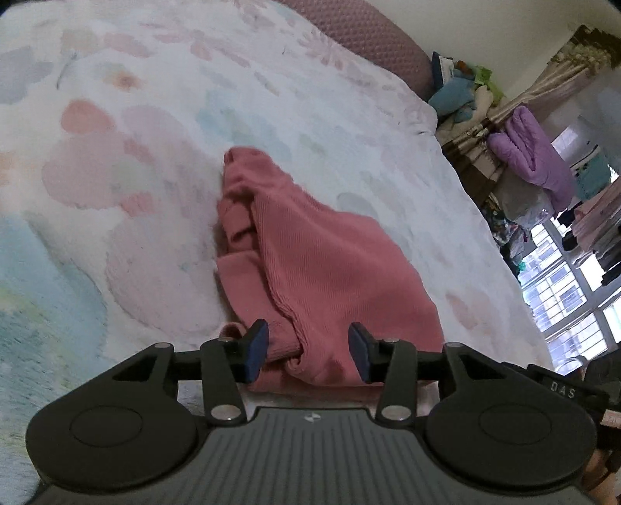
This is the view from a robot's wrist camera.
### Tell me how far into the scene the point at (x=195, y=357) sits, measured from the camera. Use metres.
0.088 m

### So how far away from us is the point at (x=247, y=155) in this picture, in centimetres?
24.1 cm

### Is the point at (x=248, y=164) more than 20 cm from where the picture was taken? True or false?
True

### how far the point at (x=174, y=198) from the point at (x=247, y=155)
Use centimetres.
7.4 cm

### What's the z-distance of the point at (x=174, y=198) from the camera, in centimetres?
22.4 cm

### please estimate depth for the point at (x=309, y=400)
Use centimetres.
18.1 cm

